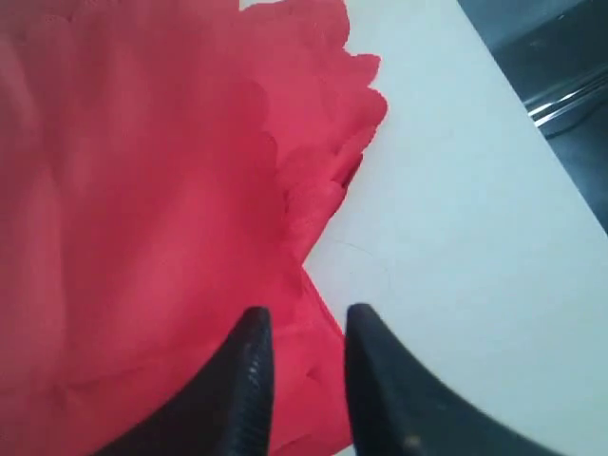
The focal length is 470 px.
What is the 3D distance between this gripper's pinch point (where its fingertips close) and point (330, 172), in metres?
0.148

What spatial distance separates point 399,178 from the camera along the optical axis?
0.929ft

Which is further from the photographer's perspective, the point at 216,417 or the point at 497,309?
the point at 497,309

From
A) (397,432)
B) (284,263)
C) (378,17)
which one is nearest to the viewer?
(397,432)

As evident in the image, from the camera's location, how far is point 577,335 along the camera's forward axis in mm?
260

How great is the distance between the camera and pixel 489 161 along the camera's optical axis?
278 mm

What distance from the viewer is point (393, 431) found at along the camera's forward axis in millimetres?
71

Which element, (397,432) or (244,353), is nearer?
(397,432)

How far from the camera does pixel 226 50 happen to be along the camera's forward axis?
287 millimetres

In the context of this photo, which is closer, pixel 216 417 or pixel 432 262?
pixel 216 417

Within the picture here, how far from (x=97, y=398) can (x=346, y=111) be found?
0.710 ft

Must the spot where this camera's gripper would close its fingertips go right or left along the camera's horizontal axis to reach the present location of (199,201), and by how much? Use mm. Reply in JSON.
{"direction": "left", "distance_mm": 64}

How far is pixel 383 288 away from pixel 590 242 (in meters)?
0.117

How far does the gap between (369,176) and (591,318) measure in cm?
14.5

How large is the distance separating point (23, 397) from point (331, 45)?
277 millimetres

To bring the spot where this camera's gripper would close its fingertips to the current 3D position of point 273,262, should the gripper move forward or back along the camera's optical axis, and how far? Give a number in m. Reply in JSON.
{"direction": "forward", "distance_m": 0.139}

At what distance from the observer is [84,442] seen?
261 mm

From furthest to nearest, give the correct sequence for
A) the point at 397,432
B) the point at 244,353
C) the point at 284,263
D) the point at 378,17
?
the point at 378,17 → the point at 284,263 → the point at 244,353 → the point at 397,432

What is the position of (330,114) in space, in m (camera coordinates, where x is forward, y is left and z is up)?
(0.267, -0.016, 0.054)

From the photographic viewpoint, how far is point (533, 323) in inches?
10.40

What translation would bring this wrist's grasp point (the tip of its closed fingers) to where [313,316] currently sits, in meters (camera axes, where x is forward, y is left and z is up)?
(0.148, -0.005, -0.028)

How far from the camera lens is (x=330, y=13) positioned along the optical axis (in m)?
0.289

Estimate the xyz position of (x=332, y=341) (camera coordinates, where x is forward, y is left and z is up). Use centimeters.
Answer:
(27.1, -1.8, -7.6)

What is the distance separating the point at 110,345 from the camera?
0.277 meters

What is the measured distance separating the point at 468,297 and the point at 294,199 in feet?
0.380

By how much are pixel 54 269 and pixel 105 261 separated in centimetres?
3.8

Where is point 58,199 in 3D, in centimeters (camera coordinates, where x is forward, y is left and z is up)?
(31.0, 16.0, 0.6)
